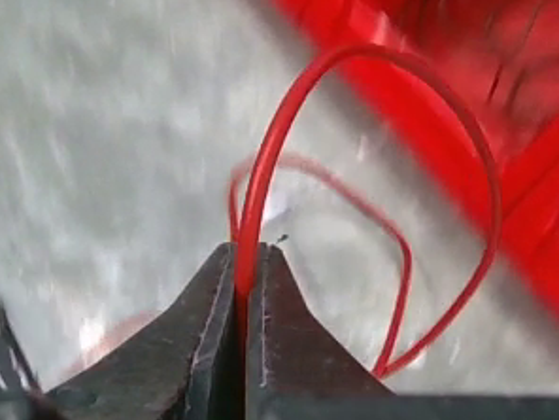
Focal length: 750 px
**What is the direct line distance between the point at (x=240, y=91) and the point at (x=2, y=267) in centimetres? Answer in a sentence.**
Measured point to point, the point at (x=240, y=91) and the point at (x=2, y=267) are 13.4 centimeters apart.

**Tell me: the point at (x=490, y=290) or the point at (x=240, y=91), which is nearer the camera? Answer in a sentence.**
In the comparison between the point at (x=490, y=290) and the point at (x=240, y=91), the closer to the camera is the point at (x=490, y=290).

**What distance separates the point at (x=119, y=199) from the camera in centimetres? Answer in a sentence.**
In camera coordinates, the point at (x=119, y=199) has a depth of 33.5 centimeters.

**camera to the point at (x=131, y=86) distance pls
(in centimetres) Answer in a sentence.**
Seen from the camera, the point at (x=131, y=86) lies at a depth of 35.7 centimeters.

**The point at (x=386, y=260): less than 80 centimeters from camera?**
Yes

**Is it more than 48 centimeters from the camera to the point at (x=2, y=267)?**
No

